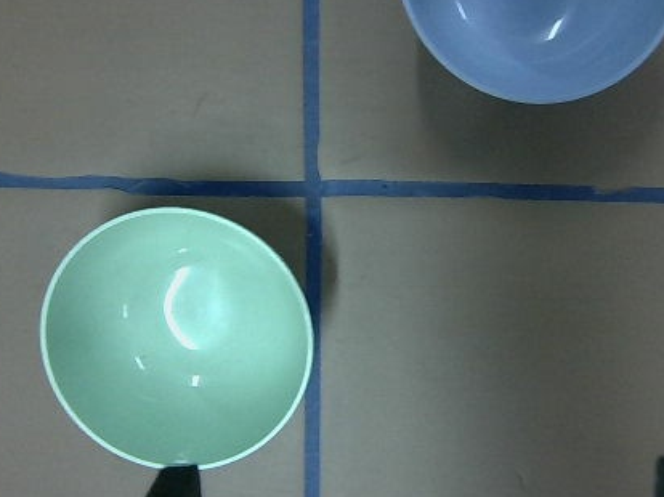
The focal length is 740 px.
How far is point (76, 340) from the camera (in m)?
0.430
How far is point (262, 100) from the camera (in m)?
0.462
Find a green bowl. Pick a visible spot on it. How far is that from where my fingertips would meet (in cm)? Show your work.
Where the fingertips would meet: at (422, 478), depth ≈ 16.0 cm
Green bowl: at (177, 337), depth ≈ 47.6 cm
Ahead = object depth - fingertip depth = 47.6 - 16.0 = 31.6 cm
Right of the fingertips ≈ -13.3 cm
Down from the fingertips ≈ 2.3 cm
Distance = √(ahead² + right² + down²) = √(31.6² + (-13.3)² + 2.3²) = 34.4 cm
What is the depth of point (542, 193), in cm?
46.9
